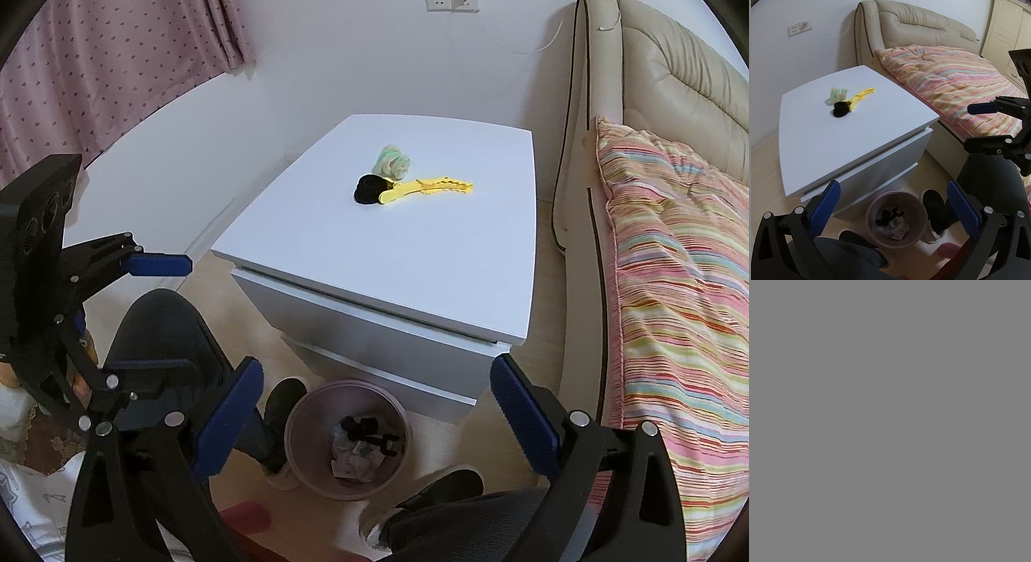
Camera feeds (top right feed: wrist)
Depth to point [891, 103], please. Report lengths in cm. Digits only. 30.5
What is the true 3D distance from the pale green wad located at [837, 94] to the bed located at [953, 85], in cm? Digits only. 48.5
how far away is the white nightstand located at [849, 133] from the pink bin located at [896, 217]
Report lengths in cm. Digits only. 46.3
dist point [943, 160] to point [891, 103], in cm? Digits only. 44.9
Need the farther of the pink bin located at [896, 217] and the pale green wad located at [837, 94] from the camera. pink bin
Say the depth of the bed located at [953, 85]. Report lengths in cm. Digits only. 51.5
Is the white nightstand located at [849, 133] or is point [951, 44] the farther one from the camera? point [951, 44]
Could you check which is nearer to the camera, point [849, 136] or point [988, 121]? point [849, 136]
